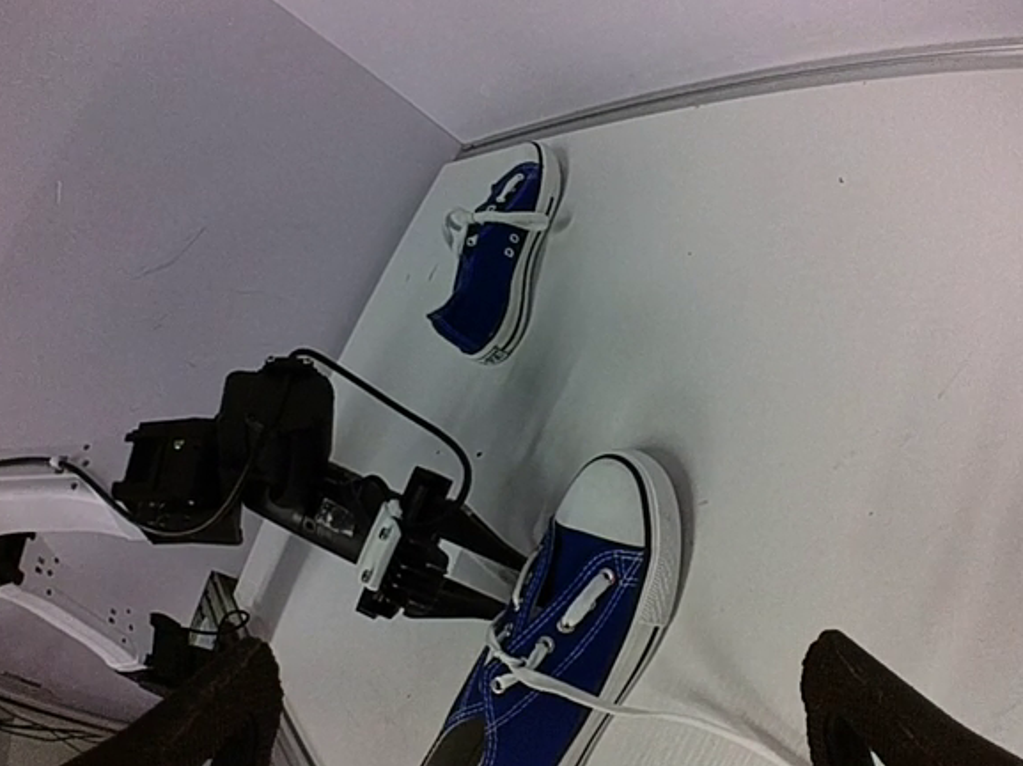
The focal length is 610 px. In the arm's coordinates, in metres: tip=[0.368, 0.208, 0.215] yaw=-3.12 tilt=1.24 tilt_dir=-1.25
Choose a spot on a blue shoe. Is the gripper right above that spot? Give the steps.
Blue shoe: pixel (577, 635)
Going straight down, the gripper lands at: (863, 698)
Gap right in the image ≈ -0.132 m
Gap up in the image ≈ 0.056 m
Image right, in the arm's axes = (cos(yaw), sin(yaw)) = (cos(-3.12), sin(-3.12)) = (-1.000, -0.022)
Image up, in the arm's axes = (-sin(yaw), cos(yaw)) = (0.022, -1.000)
Move = gap right × image right + gap up × image up = -0.132 × (-1.000, -0.022) + 0.056 × (0.022, -1.000) = (0.133, -0.053) m
Target = tip + move = (0.368, 0.208) + (0.133, -0.053) = (0.501, 0.155) m
Length of the move = √(0.133² + (-0.053)²) = 0.143 m
Lined up (within 0.02 m)? 0.143 ≥ 0.02, so no
